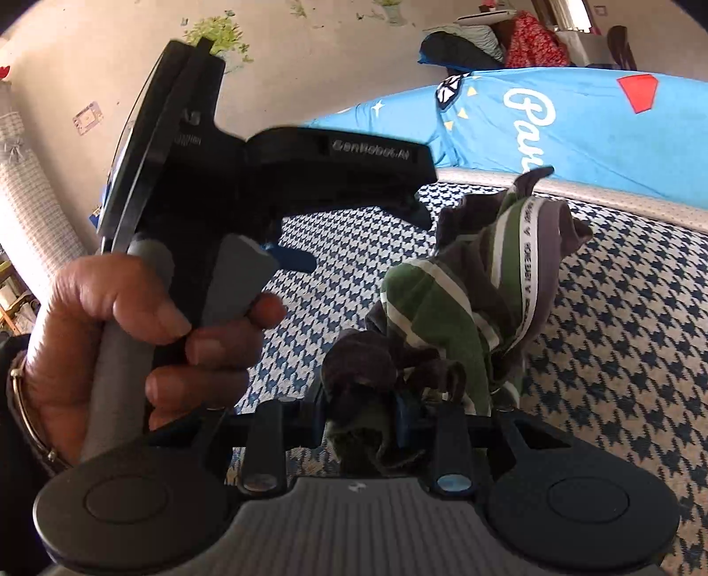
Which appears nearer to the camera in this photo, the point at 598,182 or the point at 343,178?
the point at 343,178

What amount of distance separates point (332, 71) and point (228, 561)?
218.1 cm

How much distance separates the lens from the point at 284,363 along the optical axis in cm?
32.7

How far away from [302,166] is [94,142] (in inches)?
77.80

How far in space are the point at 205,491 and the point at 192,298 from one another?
87 millimetres

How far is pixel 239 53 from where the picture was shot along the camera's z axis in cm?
138.2

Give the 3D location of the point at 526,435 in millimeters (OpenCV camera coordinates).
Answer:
(45, 33, 74)

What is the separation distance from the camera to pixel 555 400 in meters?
0.18

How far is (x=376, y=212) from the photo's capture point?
0.54 metres

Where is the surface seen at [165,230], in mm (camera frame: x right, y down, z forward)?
(-76, -31, 113)

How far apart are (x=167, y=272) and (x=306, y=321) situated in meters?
0.27

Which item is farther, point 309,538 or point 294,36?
point 294,36

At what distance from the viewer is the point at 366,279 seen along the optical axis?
399 millimetres

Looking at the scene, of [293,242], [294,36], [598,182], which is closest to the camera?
[598,182]

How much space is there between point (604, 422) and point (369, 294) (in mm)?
272

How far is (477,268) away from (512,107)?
1.337 feet

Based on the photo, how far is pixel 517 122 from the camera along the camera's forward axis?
1.282 feet

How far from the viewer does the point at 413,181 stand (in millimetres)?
142

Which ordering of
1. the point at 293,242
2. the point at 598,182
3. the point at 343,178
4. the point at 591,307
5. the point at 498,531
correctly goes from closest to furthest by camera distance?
1. the point at 498,531
2. the point at 343,178
3. the point at 591,307
4. the point at 598,182
5. the point at 293,242

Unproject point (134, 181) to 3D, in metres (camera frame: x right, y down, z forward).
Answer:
(-0.076, -0.043, 0.089)

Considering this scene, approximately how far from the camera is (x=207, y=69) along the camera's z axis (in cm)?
10.3

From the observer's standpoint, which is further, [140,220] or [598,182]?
[598,182]

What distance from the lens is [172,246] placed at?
115 millimetres
